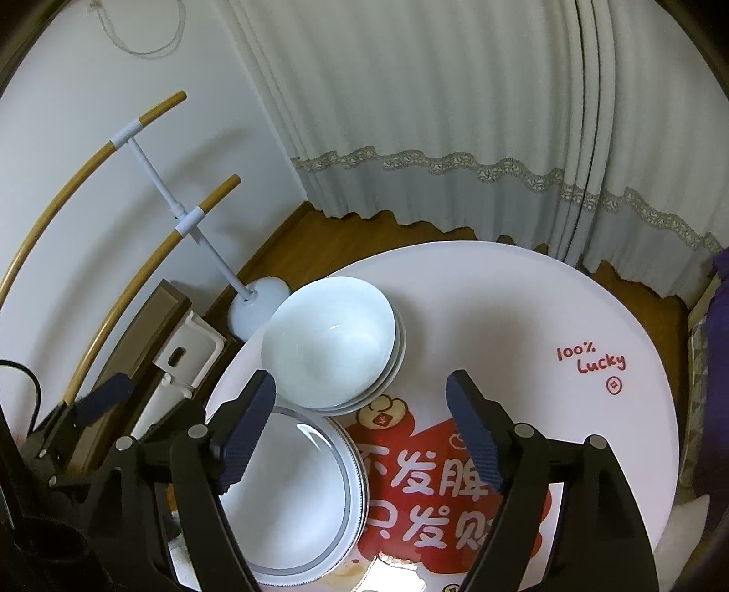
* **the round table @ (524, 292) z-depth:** 300 mm
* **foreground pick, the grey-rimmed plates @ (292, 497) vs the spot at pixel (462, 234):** the grey-rimmed plates @ (292, 497)
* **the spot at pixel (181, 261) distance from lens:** 1254 mm
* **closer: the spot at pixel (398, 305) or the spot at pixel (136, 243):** the spot at pixel (398, 305)
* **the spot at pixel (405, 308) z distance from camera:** 341 mm
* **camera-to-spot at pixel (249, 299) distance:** 1434 mm
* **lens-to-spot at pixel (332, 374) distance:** 243 mm
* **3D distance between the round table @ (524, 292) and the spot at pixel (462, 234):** 1185 mm
